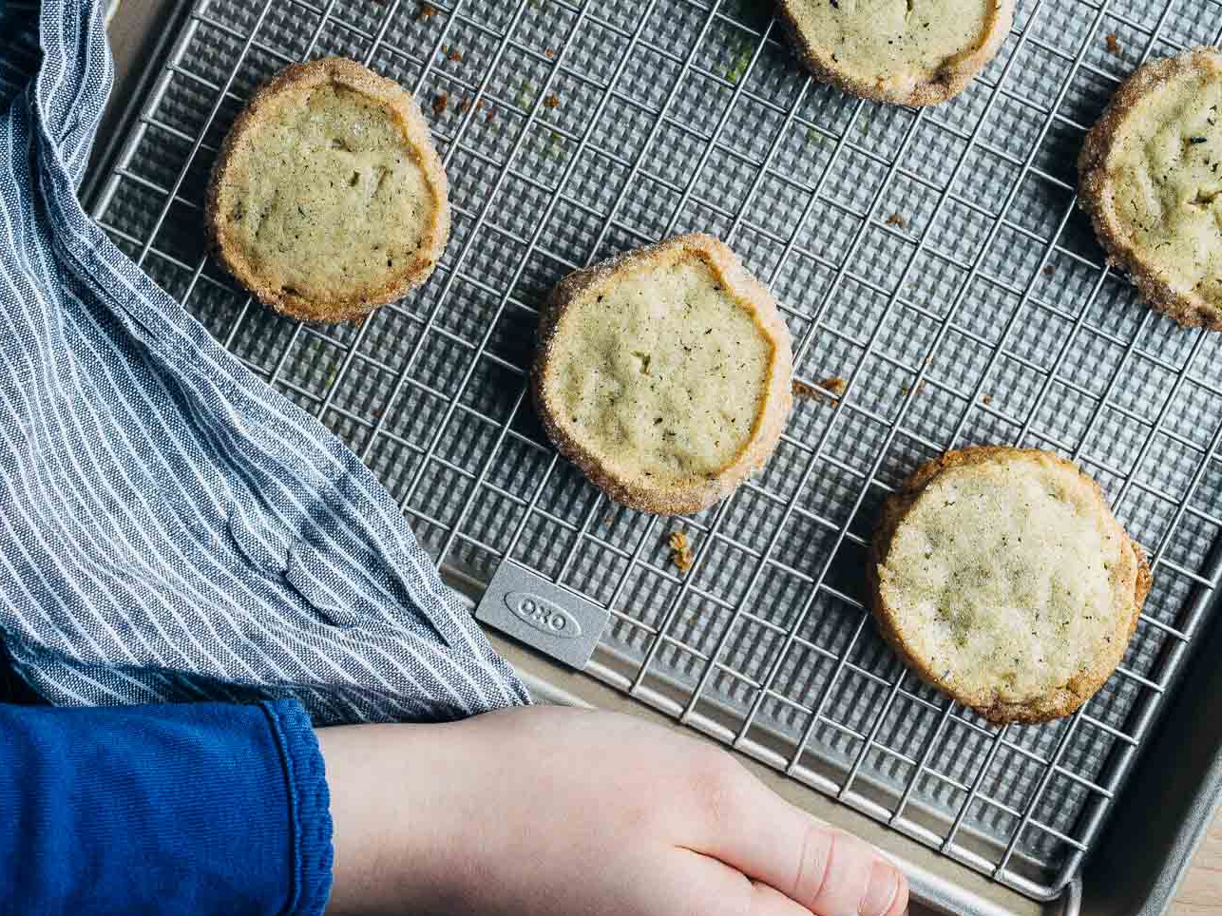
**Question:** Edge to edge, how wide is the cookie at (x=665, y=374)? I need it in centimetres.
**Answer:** 6.4 cm

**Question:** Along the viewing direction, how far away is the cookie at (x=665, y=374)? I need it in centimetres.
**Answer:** 56.2 cm

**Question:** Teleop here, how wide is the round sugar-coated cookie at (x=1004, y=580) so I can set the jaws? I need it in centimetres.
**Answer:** 6.5 cm

